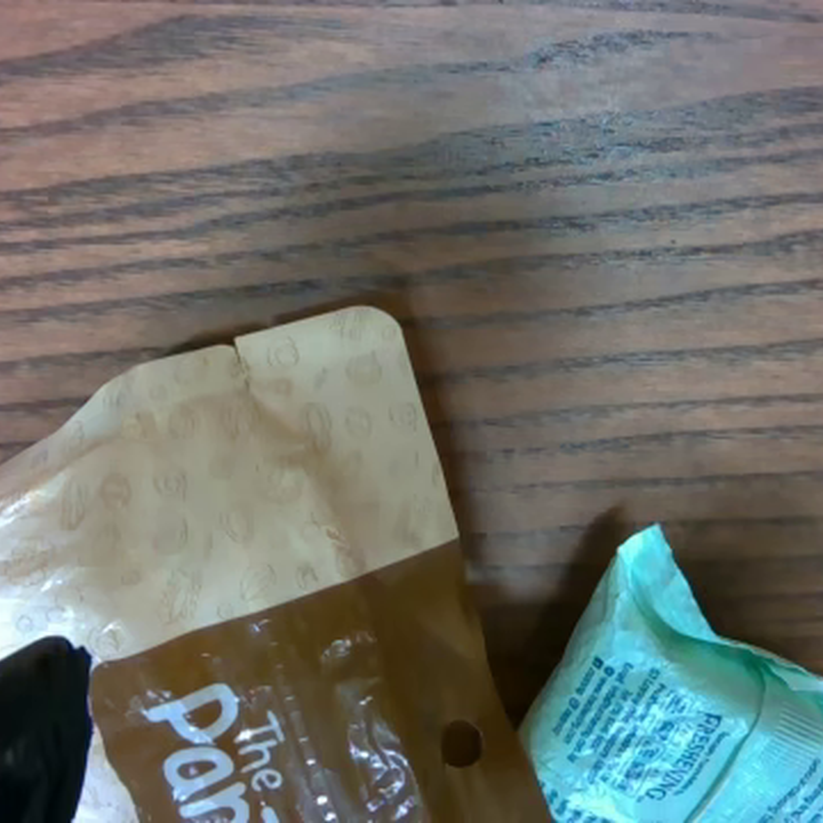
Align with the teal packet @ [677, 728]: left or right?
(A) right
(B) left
(A) right
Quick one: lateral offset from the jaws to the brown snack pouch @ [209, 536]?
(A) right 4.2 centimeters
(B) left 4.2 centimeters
(B) left 4.2 centimeters
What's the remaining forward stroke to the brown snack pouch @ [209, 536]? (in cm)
2.5 centimeters
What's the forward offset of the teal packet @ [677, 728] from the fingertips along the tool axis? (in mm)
17 millimeters
